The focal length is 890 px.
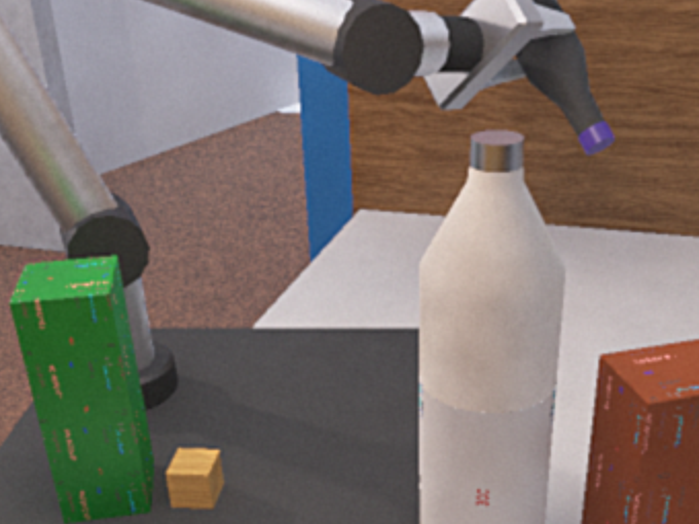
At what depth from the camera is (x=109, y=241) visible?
0.77 m

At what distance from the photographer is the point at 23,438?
0.80 metres

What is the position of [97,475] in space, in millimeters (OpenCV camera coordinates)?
(-192, 164, 676)

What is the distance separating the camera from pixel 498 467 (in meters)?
0.55

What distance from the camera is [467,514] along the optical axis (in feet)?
1.85

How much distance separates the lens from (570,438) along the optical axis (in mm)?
768

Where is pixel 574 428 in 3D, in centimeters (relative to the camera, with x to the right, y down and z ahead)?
(20.2, 14.9, 78.2)

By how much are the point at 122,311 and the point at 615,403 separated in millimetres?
363

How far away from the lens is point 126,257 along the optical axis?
0.78m

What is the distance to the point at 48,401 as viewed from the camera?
0.65m

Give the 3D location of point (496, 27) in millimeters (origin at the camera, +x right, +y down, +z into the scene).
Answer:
(128, -201, 793)

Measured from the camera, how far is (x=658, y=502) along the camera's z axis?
556 mm

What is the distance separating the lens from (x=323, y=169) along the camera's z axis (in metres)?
2.73
